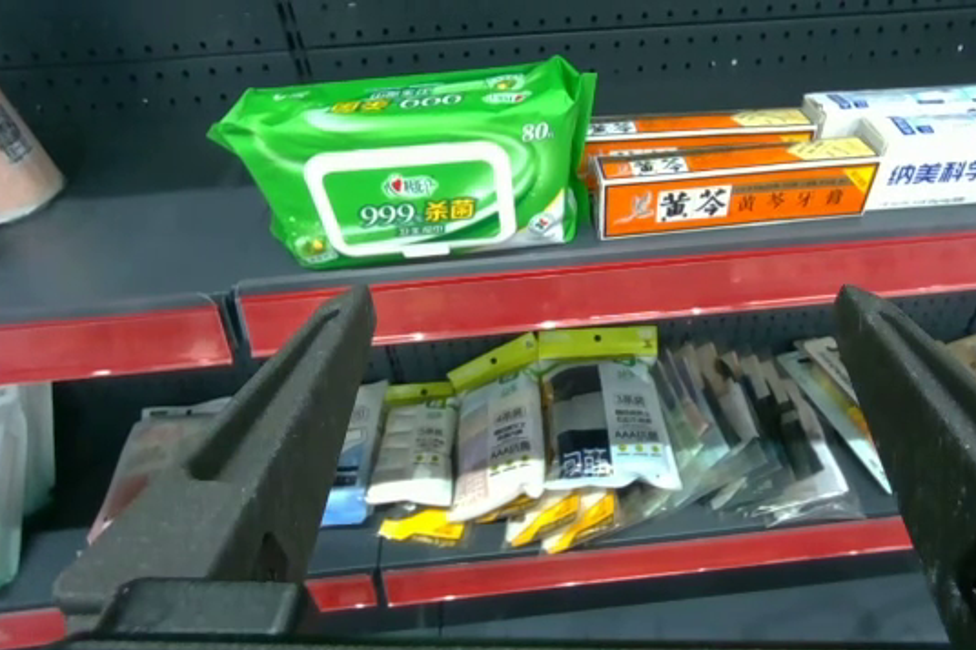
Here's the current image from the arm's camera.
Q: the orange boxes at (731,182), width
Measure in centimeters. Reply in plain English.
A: A gripper closing on the orange boxes at (731,182) needs an opening of about 5.4 cm.
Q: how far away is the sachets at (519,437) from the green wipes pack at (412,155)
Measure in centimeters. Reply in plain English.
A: The actual distance between the green wipes pack at (412,155) and the sachets at (519,437) is close to 50.3 cm.
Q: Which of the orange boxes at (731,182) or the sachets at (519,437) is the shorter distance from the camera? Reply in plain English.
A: Out of the orange boxes at (731,182) and the sachets at (519,437), closest to the camera is the orange boxes.
